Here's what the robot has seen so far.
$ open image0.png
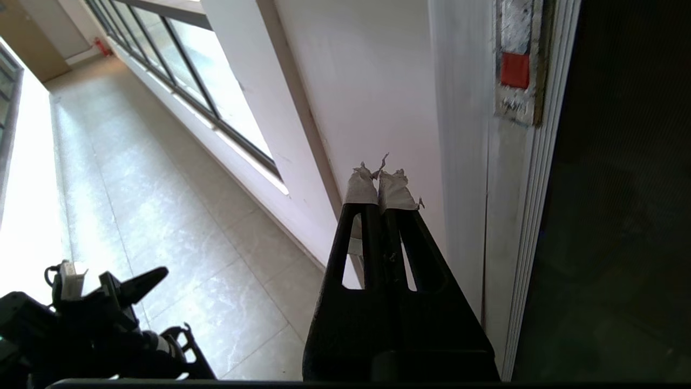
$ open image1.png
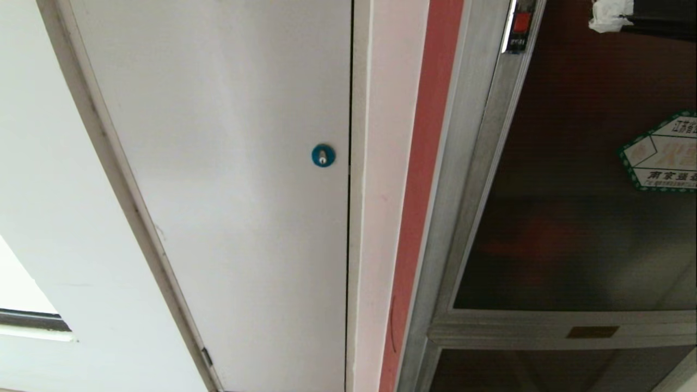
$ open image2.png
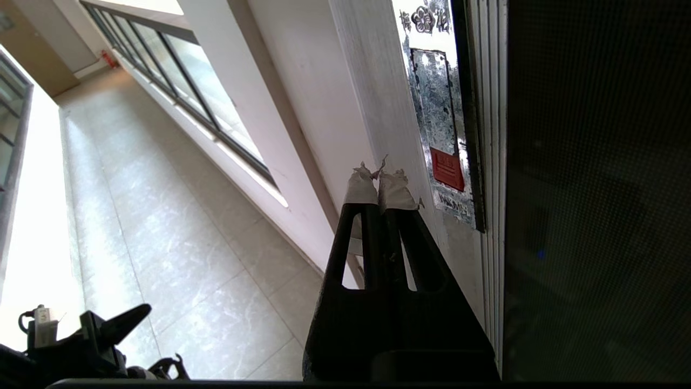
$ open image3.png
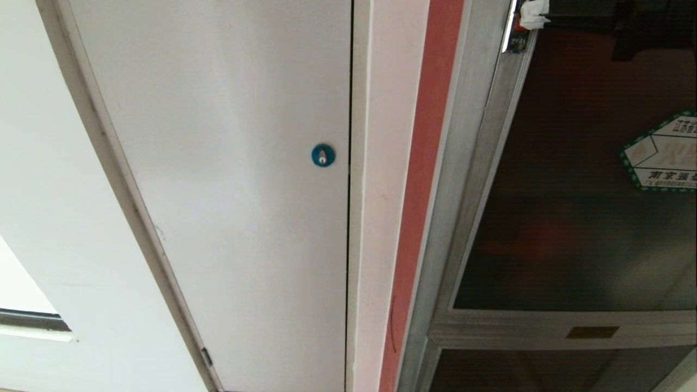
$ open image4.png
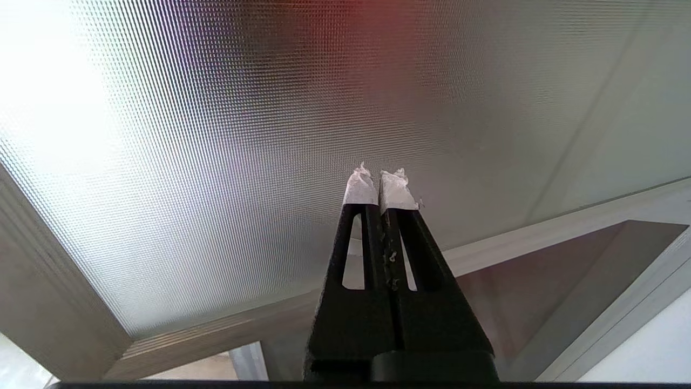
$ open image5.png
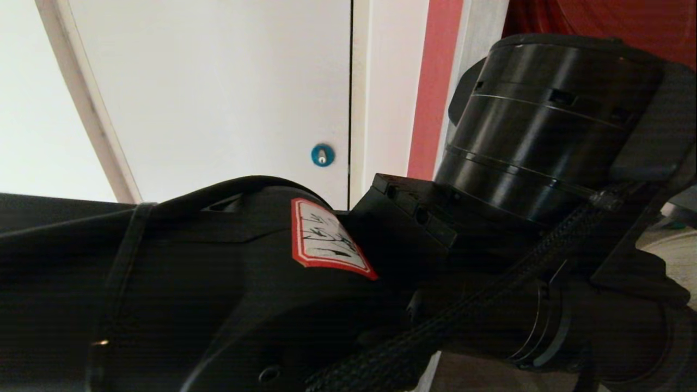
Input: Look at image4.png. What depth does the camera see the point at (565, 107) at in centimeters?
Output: 41 centimeters
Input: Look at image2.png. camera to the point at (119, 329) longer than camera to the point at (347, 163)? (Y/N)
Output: N
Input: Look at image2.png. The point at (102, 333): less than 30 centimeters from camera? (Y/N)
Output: N
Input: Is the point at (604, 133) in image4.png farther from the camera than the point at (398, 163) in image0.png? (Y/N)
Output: N
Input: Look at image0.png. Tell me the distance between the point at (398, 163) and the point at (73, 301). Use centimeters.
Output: 55 centimeters
